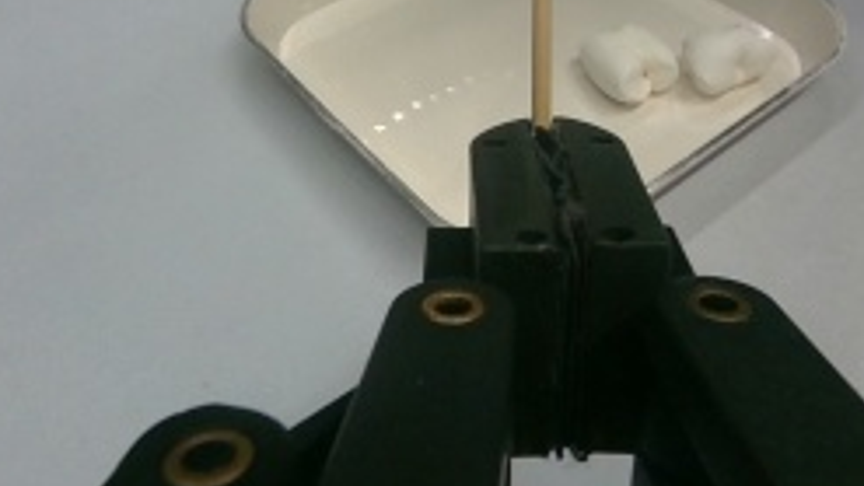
[INFO] the white marshmallow at [631, 64] grasp width: 2.4 cm
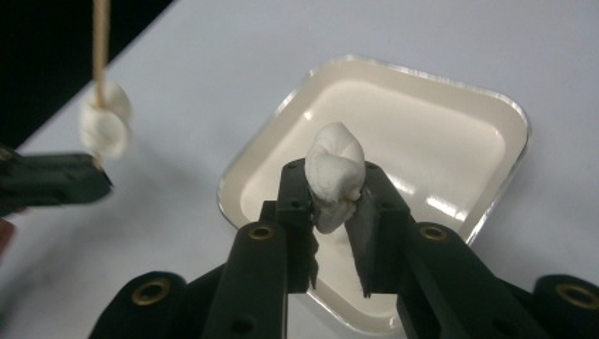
[INFO] the marshmallow at [335, 171] grasp width: 1.7 cm
